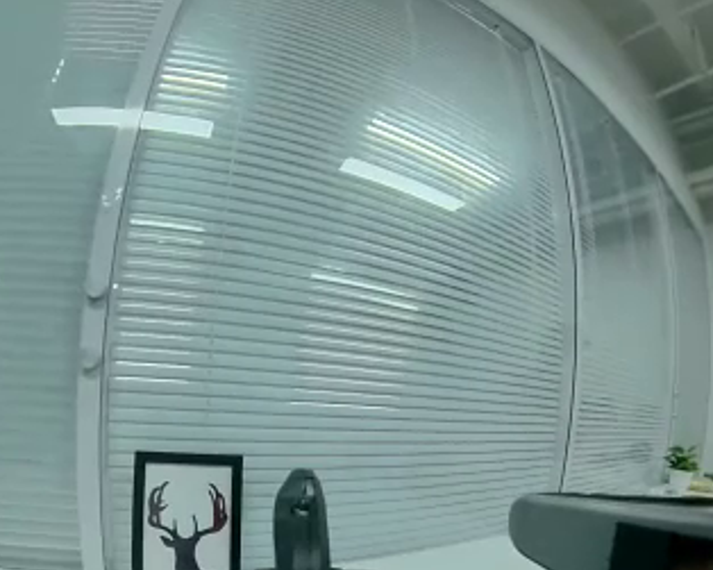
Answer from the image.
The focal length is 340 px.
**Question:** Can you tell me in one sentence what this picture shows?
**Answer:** It shows a glass office partition with closed blinds reflecting ceiling lights, with a framed deer picture, dark objects and a small potted plant along the bottom.

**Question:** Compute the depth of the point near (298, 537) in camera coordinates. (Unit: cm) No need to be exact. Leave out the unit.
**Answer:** 8

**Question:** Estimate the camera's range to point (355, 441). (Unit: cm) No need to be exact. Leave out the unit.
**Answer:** 55

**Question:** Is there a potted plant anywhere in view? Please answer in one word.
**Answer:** Yes

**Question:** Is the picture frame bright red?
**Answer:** No, it's black.

